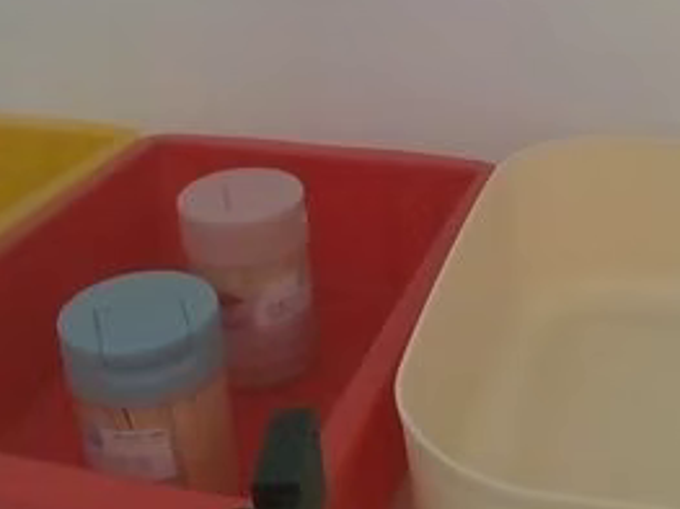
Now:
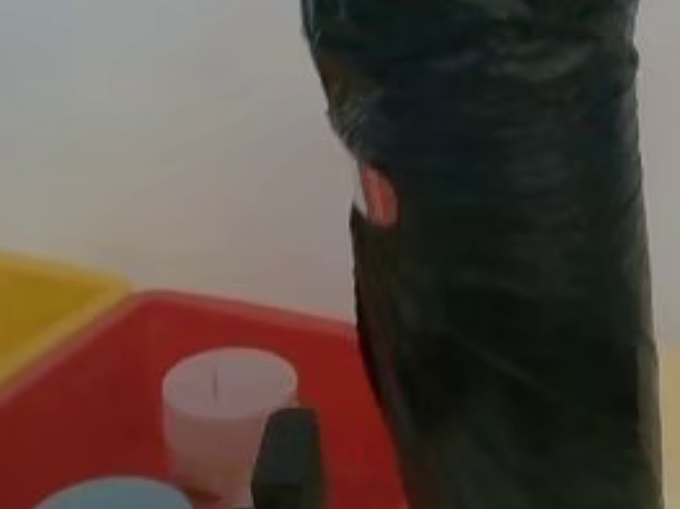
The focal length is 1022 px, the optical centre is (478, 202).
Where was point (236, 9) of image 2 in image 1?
out of view
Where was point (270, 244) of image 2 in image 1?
[270, 84]
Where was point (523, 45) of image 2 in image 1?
moved
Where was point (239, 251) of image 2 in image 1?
[241, 95]
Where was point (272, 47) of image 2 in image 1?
out of view
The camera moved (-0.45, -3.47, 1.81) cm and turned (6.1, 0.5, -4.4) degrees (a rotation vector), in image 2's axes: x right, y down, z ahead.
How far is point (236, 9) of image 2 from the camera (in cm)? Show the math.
In image 1: out of view, so can't triangulate
Depth by eye ≈ 47.3 cm
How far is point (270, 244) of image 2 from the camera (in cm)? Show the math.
In image 1: (270, 84)
Lens distortion: small
With the camera's turn undone = (270, 84) rotated by (-6.1, -0.5, 4.4) degrees = (268, 177)
Disparity in y = 177 − 244 = -67 px
Pixels from centre = 177 − 202 = -25 px
Depth = (focal length × move down − pixels from centre × move ahead) / disparity = (1022 × (-3.47) − (-25) × 1.81) / (-67) = (-3546.34 − (-45.25)) / (-67) = -3501.09 / (-67) = 52.3 cm
